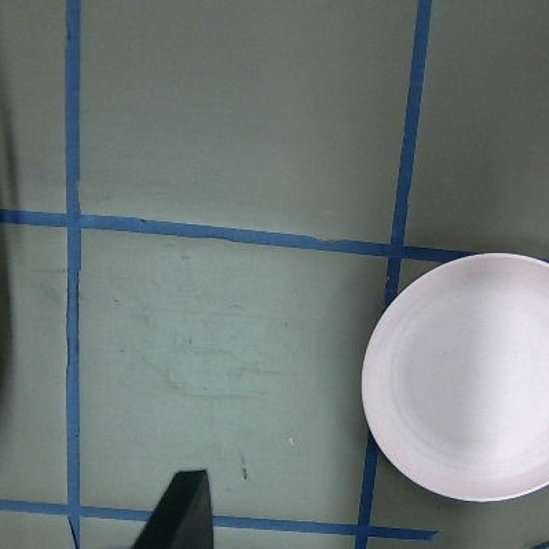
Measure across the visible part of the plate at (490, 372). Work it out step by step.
Actual size ≈ 19.8 cm
Edges: (490, 253), (490, 500)
Size in pixels = 500 - 253 = 247 px
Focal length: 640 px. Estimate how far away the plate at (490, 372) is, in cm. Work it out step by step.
Depth = focal length * actual size / size in pixels = 640 * 19.8 / 247 = 51.3 cm
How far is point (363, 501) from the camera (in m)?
0.542
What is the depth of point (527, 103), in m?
0.471
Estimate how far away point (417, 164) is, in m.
0.477
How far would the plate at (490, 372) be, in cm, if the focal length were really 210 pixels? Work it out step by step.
Depth = focal length * actual size / size in pixels = 210 * 19.8 / 247 = 16.8 cm
